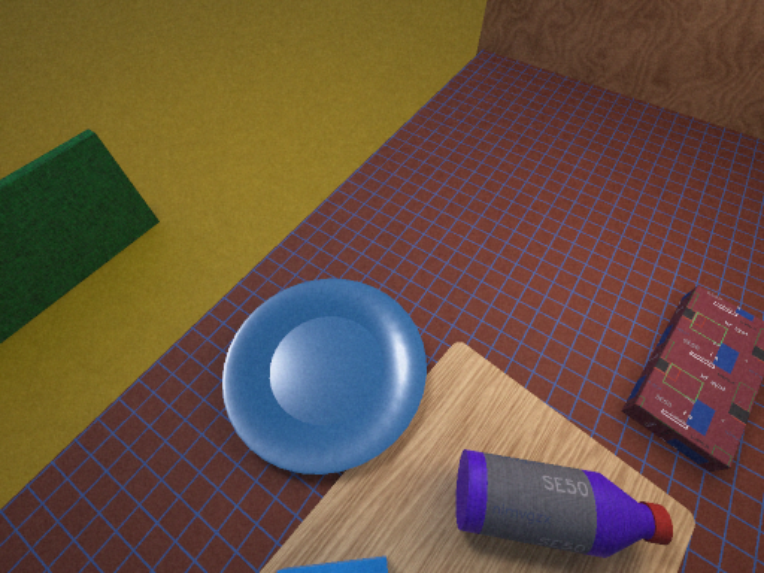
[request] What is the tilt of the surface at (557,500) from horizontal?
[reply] 0 deg
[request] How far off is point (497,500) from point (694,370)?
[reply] 10.5in
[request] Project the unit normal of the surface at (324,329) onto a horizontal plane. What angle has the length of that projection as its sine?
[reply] 0 deg
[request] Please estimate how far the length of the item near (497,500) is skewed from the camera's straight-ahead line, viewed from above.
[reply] 81 deg
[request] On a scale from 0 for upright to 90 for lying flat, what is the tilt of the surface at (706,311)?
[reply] 90 deg
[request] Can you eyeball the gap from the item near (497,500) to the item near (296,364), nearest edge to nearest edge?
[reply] 2.2in
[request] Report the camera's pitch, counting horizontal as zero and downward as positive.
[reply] 58 deg
